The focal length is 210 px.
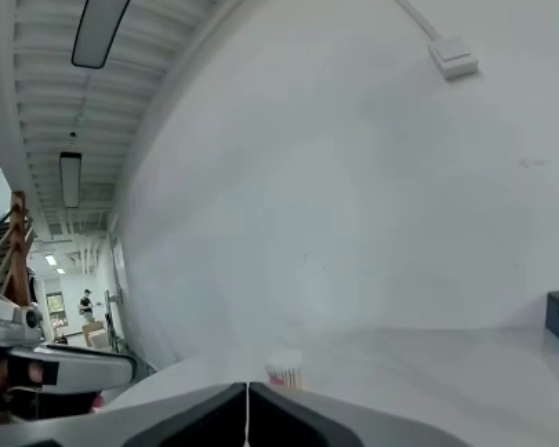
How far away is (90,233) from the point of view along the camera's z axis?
9.301 ft

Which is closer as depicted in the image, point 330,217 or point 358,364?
point 358,364

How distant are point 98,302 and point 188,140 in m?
3.66

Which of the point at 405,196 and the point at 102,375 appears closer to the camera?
the point at 102,375

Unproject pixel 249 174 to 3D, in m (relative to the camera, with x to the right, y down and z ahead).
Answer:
(-0.108, -0.183, 0.781)

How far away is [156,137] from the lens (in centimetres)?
142.8

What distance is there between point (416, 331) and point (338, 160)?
46.4 centimetres

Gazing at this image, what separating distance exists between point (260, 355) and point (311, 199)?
44.3cm

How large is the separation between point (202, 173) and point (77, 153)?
1554mm

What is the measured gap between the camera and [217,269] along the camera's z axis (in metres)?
0.89

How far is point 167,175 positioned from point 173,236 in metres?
0.41

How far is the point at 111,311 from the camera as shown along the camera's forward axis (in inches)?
109.25

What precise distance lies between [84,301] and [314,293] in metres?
4.13

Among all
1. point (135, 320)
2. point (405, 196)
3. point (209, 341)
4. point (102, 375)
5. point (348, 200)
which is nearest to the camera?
point (102, 375)

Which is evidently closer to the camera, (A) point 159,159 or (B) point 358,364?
(B) point 358,364

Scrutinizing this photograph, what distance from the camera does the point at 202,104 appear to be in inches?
40.19

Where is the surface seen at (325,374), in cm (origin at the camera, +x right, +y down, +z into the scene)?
(8.9, 25.6, 30.2)

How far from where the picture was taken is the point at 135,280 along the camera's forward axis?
6.000ft

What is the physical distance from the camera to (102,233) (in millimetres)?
2977

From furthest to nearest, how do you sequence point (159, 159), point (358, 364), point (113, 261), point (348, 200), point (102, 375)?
1. point (113, 261)
2. point (159, 159)
3. point (348, 200)
4. point (358, 364)
5. point (102, 375)

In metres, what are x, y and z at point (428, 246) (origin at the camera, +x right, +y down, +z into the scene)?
(0.331, 0.035, 0.427)

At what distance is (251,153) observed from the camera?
0.78 m

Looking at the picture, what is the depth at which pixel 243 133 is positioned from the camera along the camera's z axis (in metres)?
0.81
